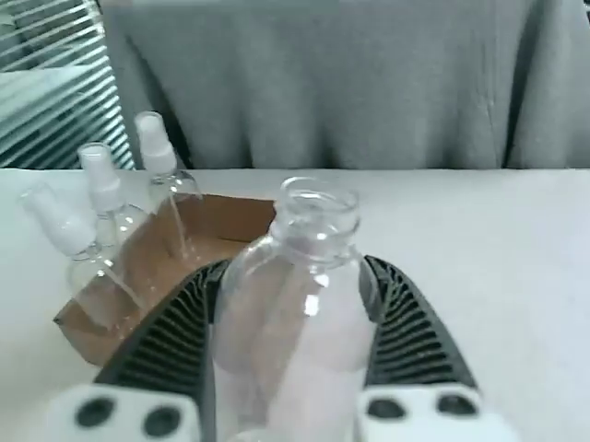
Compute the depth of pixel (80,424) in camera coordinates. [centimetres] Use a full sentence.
Seen from the camera, pixel (80,424) lies at a depth of 6.9 centimetres.
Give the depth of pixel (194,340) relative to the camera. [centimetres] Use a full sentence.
Along the camera's viewing axis, pixel (194,340) is 9.5 centimetres out.
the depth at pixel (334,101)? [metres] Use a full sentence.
The depth of pixel (334,101) is 0.432 metres.
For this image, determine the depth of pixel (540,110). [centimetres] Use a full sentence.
The camera sees pixel (540,110) at a depth of 39.6 centimetres.
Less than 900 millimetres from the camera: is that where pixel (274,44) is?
yes
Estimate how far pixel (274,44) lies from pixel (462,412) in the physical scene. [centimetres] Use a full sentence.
Pixel (462,412) and pixel (274,44) sit about 38.9 centimetres from each other.
